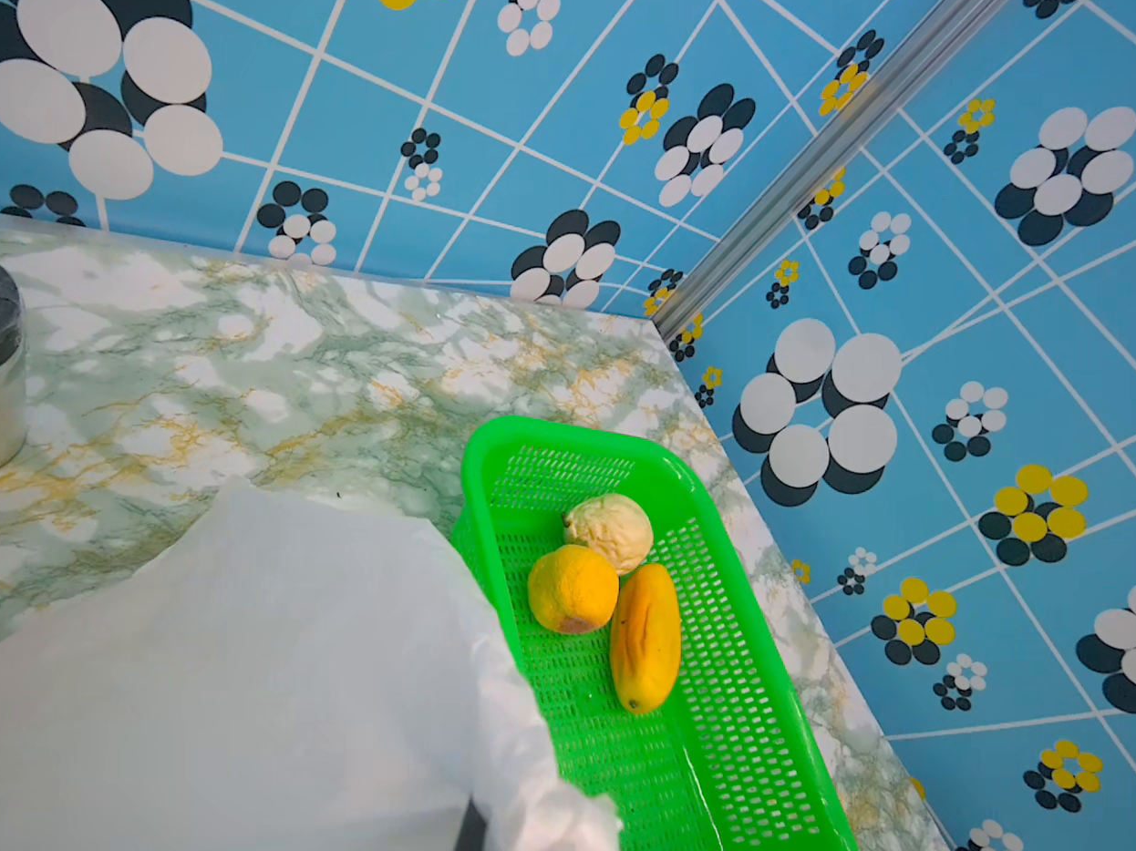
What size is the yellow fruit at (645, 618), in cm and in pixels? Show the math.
Actual size ≈ 11.8 cm
Opposite edges: (645, 565), (645, 713)
Size in pixels = 713 - 565 = 148 px
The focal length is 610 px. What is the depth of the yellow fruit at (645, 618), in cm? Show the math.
Distance = focal length · actual size / size in pixels = 610 · 11.8 / 148 = 48.6 cm
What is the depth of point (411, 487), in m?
0.516
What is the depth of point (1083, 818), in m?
0.599
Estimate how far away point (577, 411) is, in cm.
69.2
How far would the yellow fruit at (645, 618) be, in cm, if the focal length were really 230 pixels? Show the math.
Distance = focal length · actual size / size in pixels = 230 · 11.8 / 148 = 18.3 cm
